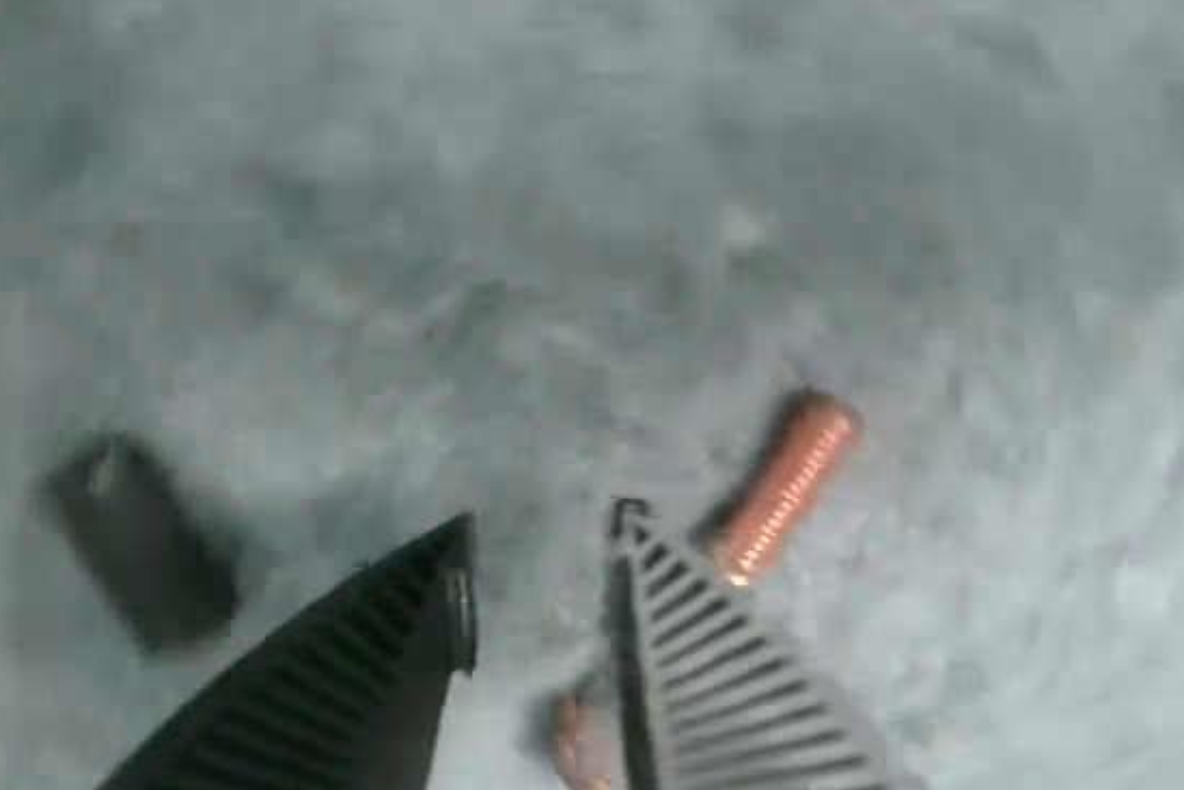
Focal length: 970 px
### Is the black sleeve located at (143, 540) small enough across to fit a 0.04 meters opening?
yes

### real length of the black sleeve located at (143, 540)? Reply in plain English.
The length of the black sleeve located at (143, 540) is about 0.035 meters.

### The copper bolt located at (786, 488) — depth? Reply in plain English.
The range from the camera to the copper bolt located at (786, 488) is 0.139 meters.

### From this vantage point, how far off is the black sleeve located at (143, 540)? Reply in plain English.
Along the camera's viewing axis, the black sleeve located at (143, 540) is 0.147 meters out.

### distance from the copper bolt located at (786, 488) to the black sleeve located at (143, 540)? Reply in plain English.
The real-world distance between the copper bolt located at (786, 488) and the black sleeve located at (143, 540) is approximately 0.095 meters.

